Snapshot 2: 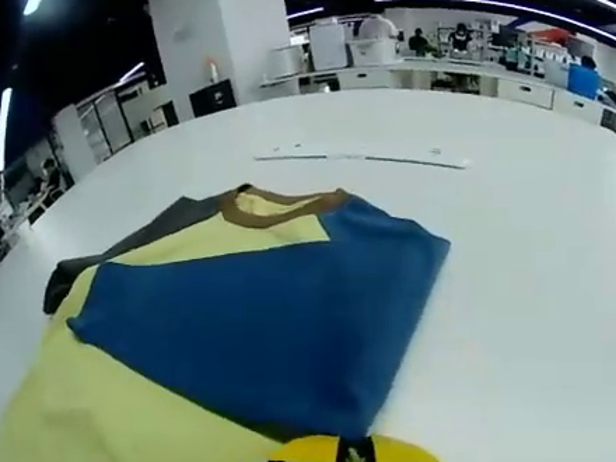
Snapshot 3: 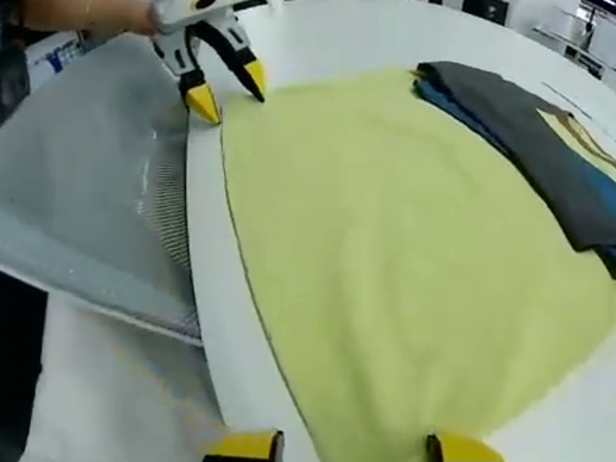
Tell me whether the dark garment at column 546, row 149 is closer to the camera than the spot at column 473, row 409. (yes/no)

No

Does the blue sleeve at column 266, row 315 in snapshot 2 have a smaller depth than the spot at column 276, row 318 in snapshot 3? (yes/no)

No

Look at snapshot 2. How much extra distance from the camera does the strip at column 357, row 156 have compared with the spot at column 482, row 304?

Around 0.220 metres

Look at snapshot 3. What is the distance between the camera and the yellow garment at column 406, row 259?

Around 0.154 metres

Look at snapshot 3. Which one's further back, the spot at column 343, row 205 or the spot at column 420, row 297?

The spot at column 343, row 205

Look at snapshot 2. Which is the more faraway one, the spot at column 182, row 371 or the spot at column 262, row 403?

The spot at column 182, row 371

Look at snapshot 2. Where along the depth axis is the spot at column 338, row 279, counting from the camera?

Around 0.181 metres

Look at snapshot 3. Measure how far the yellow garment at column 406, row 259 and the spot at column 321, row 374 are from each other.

Around 0.076 metres

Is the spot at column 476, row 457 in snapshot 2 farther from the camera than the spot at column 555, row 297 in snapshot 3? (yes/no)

No

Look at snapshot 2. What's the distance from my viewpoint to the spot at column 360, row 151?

Around 0.378 metres

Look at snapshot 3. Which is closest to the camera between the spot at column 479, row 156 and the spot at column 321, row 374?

The spot at column 321, row 374

